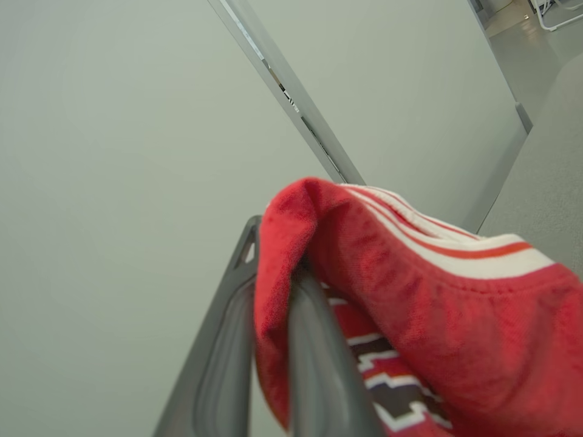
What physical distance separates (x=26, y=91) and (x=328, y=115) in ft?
2.021

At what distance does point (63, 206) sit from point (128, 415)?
394 millimetres

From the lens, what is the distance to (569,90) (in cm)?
83.0

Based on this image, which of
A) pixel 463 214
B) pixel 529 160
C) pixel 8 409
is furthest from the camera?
pixel 463 214

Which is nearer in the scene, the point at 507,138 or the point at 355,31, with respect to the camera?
the point at 355,31

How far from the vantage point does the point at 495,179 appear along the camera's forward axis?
1.146 meters

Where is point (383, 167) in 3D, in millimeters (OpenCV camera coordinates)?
(254, -143, 857)

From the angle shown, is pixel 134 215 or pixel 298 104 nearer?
pixel 134 215

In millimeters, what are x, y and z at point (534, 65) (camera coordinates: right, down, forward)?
(1674, -1056, 2156)

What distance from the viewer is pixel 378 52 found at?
866mm

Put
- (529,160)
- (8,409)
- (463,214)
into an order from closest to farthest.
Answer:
(8,409)
(529,160)
(463,214)

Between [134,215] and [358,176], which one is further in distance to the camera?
[358,176]

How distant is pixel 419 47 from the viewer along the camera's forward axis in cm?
95.8

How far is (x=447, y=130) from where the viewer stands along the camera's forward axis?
1.011m

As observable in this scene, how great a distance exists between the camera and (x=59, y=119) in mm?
434

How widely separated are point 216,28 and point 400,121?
1.863 ft

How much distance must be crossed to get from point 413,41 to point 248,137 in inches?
26.24

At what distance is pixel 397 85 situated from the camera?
35.42 inches

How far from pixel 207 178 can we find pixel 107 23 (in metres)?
0.310

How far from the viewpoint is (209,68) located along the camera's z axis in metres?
0.580

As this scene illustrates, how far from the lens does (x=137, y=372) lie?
0.503 metres

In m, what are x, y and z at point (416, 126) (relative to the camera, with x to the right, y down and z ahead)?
(0.373, -0.276, 0.934)

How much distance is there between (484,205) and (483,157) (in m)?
0.172
